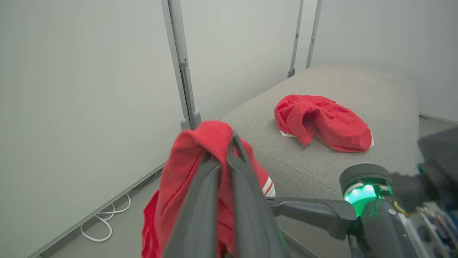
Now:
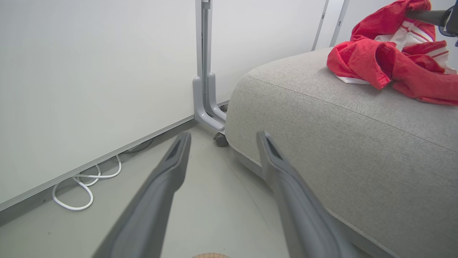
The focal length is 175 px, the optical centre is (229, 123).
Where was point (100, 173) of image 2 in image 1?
[115, 209]
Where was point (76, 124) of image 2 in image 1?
[93, 178]
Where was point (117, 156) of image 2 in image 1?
[127, 193]
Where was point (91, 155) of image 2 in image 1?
[106, 197]
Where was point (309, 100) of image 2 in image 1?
[256, 152]
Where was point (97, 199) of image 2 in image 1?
[114, 231]
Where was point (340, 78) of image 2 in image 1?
[280, 131]
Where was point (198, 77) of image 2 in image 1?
[185, 119]
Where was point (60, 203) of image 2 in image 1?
[87, 236]
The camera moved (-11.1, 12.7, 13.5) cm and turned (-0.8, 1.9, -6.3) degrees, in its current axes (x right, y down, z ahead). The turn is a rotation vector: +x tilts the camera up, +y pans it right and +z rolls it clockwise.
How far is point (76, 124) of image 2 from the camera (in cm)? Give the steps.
Same point in image 1: (93, 178)
Lens distortion: too large to triangulate
Depth by eye ≈ 44.0 cm
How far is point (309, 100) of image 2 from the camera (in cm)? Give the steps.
Same point in image 1: (256, 152)
Lens distortion: small
Without the rotation = (256, 152) rotated by (0.8, -1.9, 6.3) degrees = (247, 152)
Shift in x = 247 − 309 = -62 px
Pixels from centre = 247 − 229 = 18 px
Depth = (focal length × move right − pixels from centre × move ahead) ÷ shift = (175 × (-11.1) − 18 × 13.5) ÷ (-62) = (-1942.5 − 243) ÷ (-62) = -2185.5 ÷ (-62) = 35.2 cm
